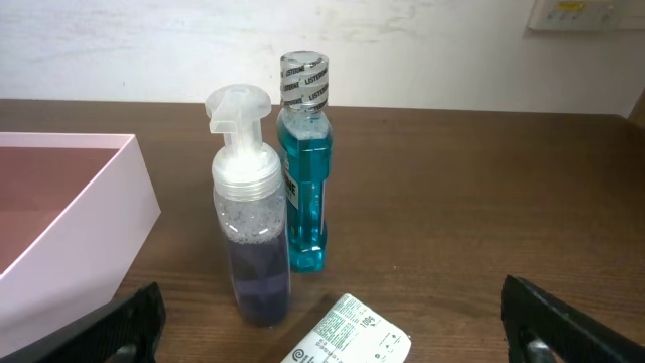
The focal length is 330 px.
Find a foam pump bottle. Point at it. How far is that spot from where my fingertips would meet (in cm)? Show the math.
Where the fingertips would meet: at (318, 300), depth ≈ 9.5 cm
Foam pump bottle: at (249, 198), depth ≈ 18.5 cm
Ahead = object depth - fingertip depth = 18.5 - 9.5 = 9.0 cm
Right of the fingertips ≈ -3.9 cm
Down from the fingertips ≈ -2.5 cm
Distance = √(ahead² + right² + down²) = √(9.0² + (-3.9)² + (-2.5)²) = 10.1 cm
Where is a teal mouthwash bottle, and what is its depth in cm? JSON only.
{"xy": [303, 122], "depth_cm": 21.5}
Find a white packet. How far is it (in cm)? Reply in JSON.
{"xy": [353, 337], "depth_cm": 20.7}
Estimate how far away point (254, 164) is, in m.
0.183
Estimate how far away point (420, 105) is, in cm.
60.3
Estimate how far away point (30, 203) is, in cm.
33.7
